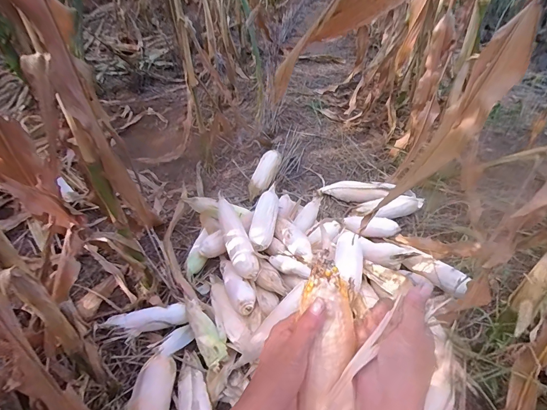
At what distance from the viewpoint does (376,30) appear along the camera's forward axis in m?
1.51

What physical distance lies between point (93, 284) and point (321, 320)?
785mm

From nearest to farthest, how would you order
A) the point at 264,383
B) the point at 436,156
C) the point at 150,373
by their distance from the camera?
the point at 264,383 → the point at 436,156 → the point at 150,373

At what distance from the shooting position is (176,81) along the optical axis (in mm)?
1896

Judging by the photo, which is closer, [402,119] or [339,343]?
[339,343]

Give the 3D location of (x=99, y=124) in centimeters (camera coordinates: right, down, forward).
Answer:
(-30.8, -14.2, 59.1)

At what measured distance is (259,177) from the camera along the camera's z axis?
1.12m

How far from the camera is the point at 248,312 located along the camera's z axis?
750mm

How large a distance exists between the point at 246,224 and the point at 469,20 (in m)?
0.79

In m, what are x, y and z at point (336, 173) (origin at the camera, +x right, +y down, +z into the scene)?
(0.238, -0.118, 1.219)

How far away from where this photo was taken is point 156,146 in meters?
1.45

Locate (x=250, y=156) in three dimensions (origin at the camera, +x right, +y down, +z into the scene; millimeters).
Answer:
(-88, -192, 1302)

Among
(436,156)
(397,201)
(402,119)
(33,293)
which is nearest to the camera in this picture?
(33,293)

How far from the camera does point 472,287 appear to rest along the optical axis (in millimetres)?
662

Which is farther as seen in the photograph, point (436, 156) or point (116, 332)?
point (116, 332)

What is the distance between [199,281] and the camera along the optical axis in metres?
0.89

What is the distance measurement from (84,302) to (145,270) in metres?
0.17

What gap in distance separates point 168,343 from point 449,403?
57.0cm

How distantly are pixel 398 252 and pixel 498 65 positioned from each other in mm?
480

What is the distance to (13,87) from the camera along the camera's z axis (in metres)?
1.65

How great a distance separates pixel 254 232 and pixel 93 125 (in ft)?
1.48

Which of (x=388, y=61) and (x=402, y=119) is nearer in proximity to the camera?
(x=388, y=61)

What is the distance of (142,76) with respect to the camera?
166.9cm
